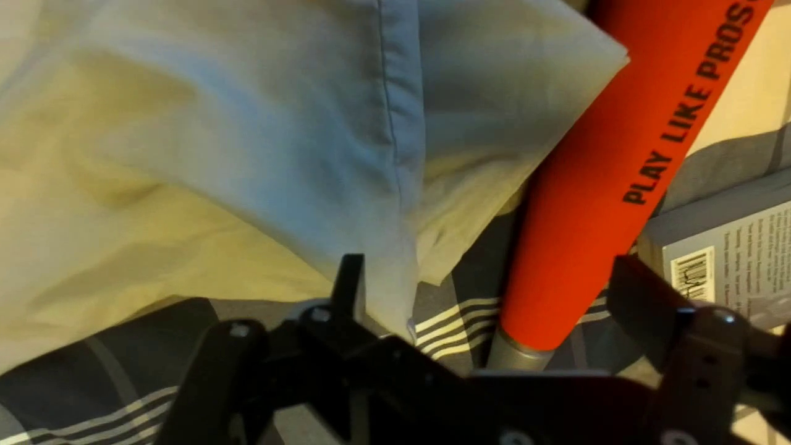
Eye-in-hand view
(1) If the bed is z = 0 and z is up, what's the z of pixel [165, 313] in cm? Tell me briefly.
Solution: It's 0.0 cm up.
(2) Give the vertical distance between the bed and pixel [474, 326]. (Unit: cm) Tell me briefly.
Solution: Its height is 0.0 cm.
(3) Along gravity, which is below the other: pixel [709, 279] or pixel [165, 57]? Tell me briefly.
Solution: It's pixel [709, 279].
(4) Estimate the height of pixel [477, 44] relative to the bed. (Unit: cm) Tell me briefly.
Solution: It's 2.9 cm up.
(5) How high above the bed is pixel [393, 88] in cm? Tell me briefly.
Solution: Its height is 4.1 cm.
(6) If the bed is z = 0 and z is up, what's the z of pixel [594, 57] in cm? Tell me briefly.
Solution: Its height is 4.5 cm.
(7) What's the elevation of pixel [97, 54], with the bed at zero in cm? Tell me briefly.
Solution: It's 4.6 cm up.
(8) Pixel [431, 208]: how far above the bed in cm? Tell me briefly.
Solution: It's 2.8 cm up.
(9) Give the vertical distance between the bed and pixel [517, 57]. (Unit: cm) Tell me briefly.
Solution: It's 3.5 cm up.
